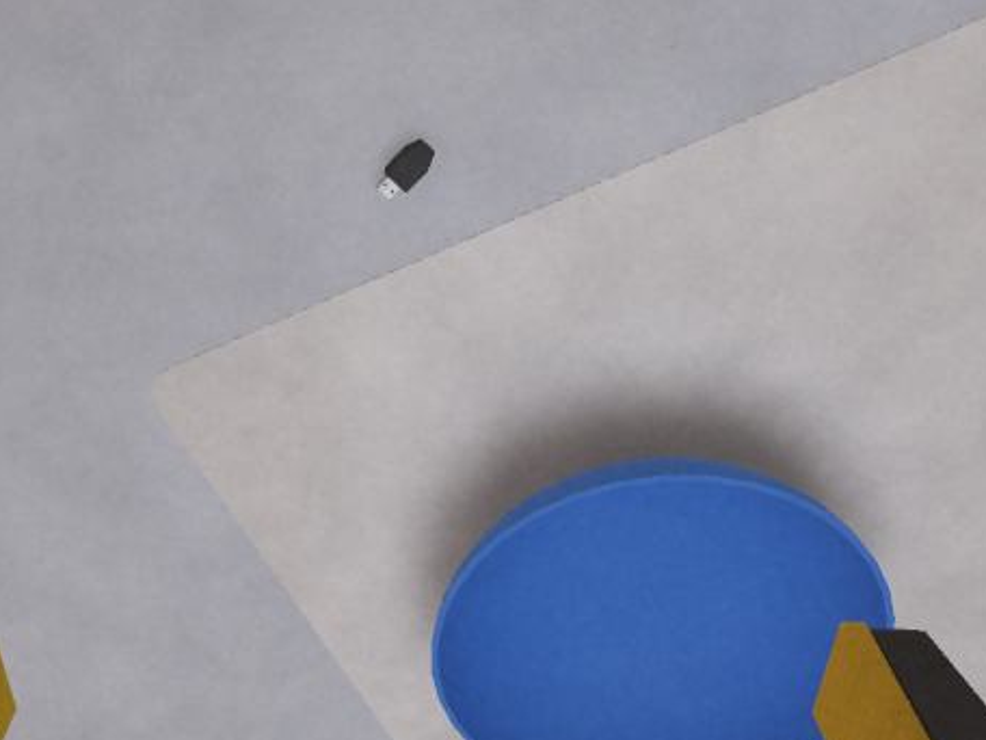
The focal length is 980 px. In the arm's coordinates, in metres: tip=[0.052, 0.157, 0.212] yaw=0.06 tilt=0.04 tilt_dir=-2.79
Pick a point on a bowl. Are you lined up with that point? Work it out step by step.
Bowl: pixel (651, 630)
Spot straight below the gripper: (449, 52)
Gap right in the picture: about 0.105 m
Gap up in the picture: about -0.265 m
Picture right, in the arm's axes = (cos(yaw), sin(yaw)) = (cos(0.06), sin(0.06)) = (0.998, 0.060)
Picture up, in the arm's axes = (-sin(yaw), cos(yaw)) = (-0.060, 0.998)
Move = gap right * picture right + gap up * picture up = 0.105 * (0.998, 0.060) + (-0.265) * (-0.060, 0.998) = (0.121, -0.258) m
Target = tip + move = (0.052, 0.157) + (0.121, -0.258) = (0.173, -0.101) m
Distance to move = sqrt(0.121^2 + (-0.258)^2) = 0.285 m
Lined up (within 0.02 m)? 0.285 >= 0.02, so no
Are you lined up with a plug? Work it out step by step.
Plug: pixel (405, 169)
Spot straight below the gripper: (449, 52)
Gap right in the picture: about -0.015 m
Gap up in the picture: about -0.039 m
Picture right, in the arm's axes = (cos(yaw), sin(yaw)) = (cos(0.06), sin(0.06)) = (0.998, 0.060)
Picture up, in the arm's axes = (-sin(yaw), cos(yaw)) = (-0.060, 0.998)
Move = gap right * picture right + gap up * picture up = -0.015 * (0.998, 0.060) + (-0.039) * (-0.060, 0.998) = (-0.013, -0.040) m
Target = tip + move = (0.052, 0.157) + (-0.013, -0.040) = (0.039, 0.117) m
Distance to move = sqrt((-0.013)^2 + (-0.040)^2) = 0.042 m
Lined up (within 0.02 m)? 0.042 >= 0.02, so no
